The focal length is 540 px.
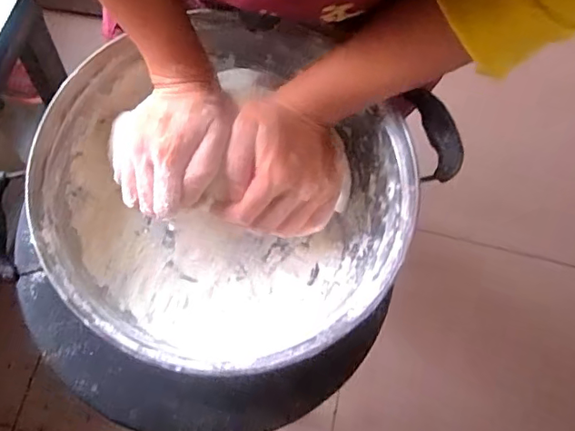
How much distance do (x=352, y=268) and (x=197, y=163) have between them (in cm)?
15.0

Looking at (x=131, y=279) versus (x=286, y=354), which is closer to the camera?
(x=286, y=354)

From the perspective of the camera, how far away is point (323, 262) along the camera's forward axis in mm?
444

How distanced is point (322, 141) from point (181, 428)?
23.6 cm

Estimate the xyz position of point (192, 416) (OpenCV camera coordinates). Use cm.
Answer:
(-7.1, 14.8, 40.2)

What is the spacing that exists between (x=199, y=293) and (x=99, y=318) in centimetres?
9.8

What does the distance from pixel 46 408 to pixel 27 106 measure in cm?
59.6

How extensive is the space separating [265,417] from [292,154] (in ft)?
0.632

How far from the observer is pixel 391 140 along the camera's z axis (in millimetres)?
414

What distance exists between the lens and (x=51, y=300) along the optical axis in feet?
1.355

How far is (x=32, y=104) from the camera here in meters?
1.040

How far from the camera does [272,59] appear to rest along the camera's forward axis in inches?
17.87

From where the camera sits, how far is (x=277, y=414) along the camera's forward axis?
0.404 meters

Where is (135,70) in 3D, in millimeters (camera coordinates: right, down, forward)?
(-128, -123, 434)

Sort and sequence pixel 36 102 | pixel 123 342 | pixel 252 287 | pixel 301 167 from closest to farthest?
1. pixel 123 342
2. pixel 301 167
3. pixel 252 287
4. pixel 36 102

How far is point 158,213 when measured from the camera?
0.369 metres

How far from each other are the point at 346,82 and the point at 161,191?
148 millimetres

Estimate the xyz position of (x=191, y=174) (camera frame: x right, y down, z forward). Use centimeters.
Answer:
(-6.6, -2.8, 36.3)

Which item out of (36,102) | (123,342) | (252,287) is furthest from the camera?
(36,102)

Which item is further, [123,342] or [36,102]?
[36,102]

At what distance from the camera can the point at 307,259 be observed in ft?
1.468

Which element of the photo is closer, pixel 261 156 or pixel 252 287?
pixel 261 156

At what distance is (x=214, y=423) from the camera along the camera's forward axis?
402 millimetres
